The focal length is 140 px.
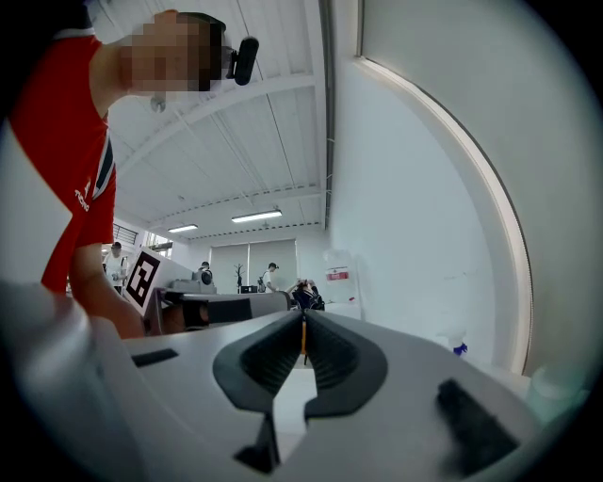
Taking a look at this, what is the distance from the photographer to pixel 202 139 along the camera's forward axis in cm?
152.4

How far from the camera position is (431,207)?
31.9cm

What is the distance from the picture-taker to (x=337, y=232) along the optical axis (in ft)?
8.067

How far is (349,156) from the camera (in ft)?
3.775

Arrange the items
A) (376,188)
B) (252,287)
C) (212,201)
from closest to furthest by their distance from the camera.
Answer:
(376,188), (212,201), (252,287)

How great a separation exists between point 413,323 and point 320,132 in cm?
197.5

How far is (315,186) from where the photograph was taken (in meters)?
2.840

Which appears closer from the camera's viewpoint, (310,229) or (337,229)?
(337,229)

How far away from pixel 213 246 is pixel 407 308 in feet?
18.345

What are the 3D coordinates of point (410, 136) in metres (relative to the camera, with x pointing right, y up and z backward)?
(0.352, 0.346, -0.338)

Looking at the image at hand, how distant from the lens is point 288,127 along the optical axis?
1.596m

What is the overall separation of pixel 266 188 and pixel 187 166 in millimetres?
1567

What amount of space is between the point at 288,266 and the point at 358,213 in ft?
11.417

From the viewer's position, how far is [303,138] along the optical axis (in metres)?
1.783

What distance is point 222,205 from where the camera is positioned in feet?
9.917

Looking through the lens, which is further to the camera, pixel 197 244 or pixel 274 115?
pixel 197 244

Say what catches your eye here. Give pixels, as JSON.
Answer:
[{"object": "bottle", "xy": [459, 347]}]

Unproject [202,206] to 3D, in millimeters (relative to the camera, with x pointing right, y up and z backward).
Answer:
(-2579, 874, -3125)
